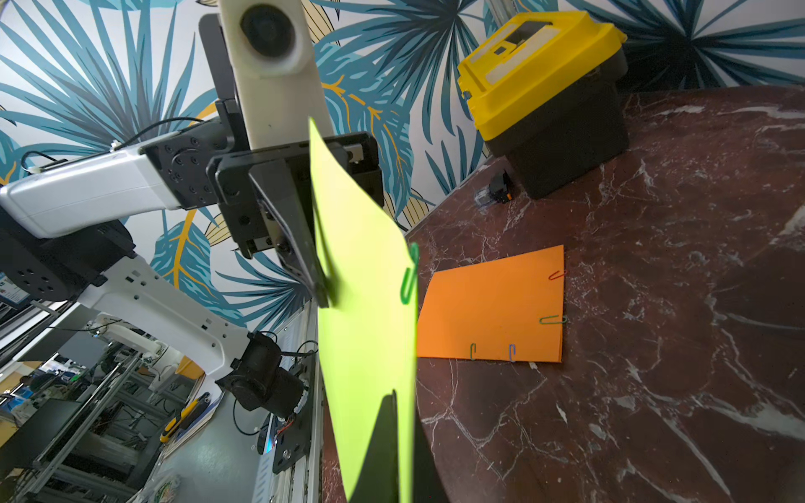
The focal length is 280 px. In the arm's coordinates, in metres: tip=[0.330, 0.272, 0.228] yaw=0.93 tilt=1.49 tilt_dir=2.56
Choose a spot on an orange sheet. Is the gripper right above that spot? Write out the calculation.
Orange sheet: pixel (488, 313)
Where the gripper would land: below the picture
Gap right in the picture ≈ -0.003 m
Gap up in the picture ≈ 0.218 m
Picture right, in the arm's axes = (cos(yaw), sin(yaw)) = (cos(0.93), sin(0.93)) = (0.598, 0.802)
Picture up, in the arm's axes = (-sin(yaw), cos(yaw)) = (-0.802, 0.598)
Move = gap right × picture right + gap up × picture up = -0.003 × (0.598, 0.802) + 0.218 × (-0.802, 0.598) = (-0.177, 0.128) m
Goal = tip + move = (0.330, 0.272) + (-0.177, 0.128) = (0.153, 0.400) m
Distance to move = √((-0.177)² + 0.128²) = 0.218 m
Lined up (within 0.02 m)? 0.218 ≥ 0.02, so no
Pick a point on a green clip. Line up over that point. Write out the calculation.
Green clip: pixel (553, 320)
Where the gripper would land: below the picture
Gap right in the picture ≈ 0.061 m
Gap up in the picture ≈ 0.170 m
Picture right, in the arm's axes = (cos(yaw), sin(yaw)) = (cos(0.93), sin(0.93)) = (0.598, 0.802)
Picture up, in the arm's axes = (-sin(yaw), cos(yaw)) = (-0.802, 0.598)
Move = gap right × picture right + gap up × picture up = 0.061 × (0.598, 0.802) + 0.170 × (-0.802, 0.598) = (-0.100, 0.151) m
Goal = tip + move = (0.330, 0.272) + (-0.100, 0.151) = (0.230, 0.423) m
Distance to move = √((-0.100)² + 0.151²) = 0.181 m
Lined up already (within 0.02 m)? 0.181 ≥ 0.02, so no
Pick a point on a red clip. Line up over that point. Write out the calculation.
Red clip: pixel (558, 274)
Where the gripper would land: below the picture
Gap right in the picture ≈ 0.092 m
Gap up in the picture ≈ 0.223 m
Picture right, in the arm's axes = (cos(yaw), sin(yaw)) = (cos(0.93), sin(0.93)) = (0.598, 0.802)
Picture up, in the arm's axes = (-sin(yaw), cos(yaw)) = (-0.802, 0.598)
Move = gap right × picture right + gap up × picture up = 0.092 × (0.598, 0.802) + 0.223 × (-0.802, 0.598) = (-0.124, 0.207) m
Goal = tip + move = (0.330, 0.272) + (-0.124, 0.207) = (0.206, 0.479) m
Distance to move = √((-0.124)² + 0.207²) = 0.241 m
Lined up already (within 0.02 m)? 0.241 ≥ 0.02, so no
